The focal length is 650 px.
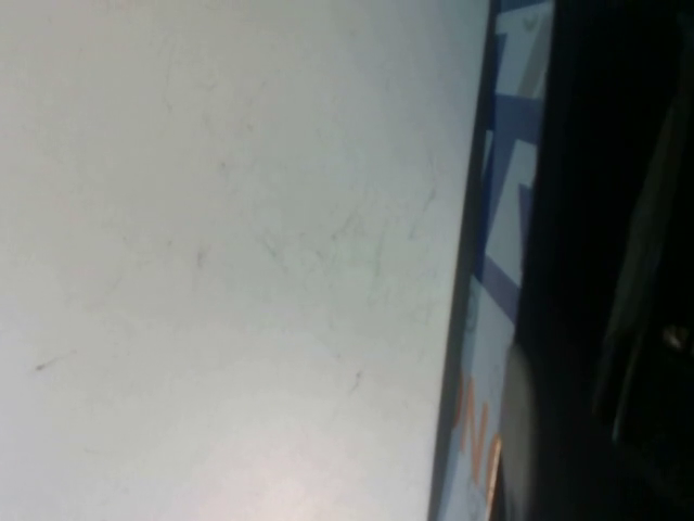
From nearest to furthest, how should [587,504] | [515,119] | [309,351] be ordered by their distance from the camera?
[587,504] → [515,119] → [309,351]

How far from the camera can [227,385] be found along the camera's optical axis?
15.8 centimetres

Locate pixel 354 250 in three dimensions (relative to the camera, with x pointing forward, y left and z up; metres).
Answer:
(0.150, -0.004, 0.004)

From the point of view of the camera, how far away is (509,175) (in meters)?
0.124

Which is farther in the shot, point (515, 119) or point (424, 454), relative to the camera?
point (424, 454)

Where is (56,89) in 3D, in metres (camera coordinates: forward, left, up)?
(0.137, 0.058, 0.037)

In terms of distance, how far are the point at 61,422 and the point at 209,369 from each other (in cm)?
3.8

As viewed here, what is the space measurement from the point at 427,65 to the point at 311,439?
3.64 inches

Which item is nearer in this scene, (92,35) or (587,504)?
(587,504)

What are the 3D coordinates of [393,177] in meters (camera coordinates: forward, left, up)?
(0.145, -0.012, 0.020)

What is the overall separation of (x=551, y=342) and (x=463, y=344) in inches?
1.60

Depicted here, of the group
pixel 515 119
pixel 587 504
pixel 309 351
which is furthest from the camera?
pixel 309 351

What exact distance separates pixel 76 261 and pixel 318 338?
5.7cm

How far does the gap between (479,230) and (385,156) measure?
0.026m

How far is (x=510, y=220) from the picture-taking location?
12.2 centimetres

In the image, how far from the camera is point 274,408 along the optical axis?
0.160 meters

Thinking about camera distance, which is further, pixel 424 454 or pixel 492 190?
pixel 424 454

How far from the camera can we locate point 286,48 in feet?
0.449

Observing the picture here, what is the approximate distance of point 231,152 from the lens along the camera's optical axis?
14.2 cm

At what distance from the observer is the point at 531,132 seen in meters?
0.113

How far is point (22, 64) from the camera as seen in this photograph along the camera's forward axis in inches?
5.31

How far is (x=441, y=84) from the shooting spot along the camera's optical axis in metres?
0.140
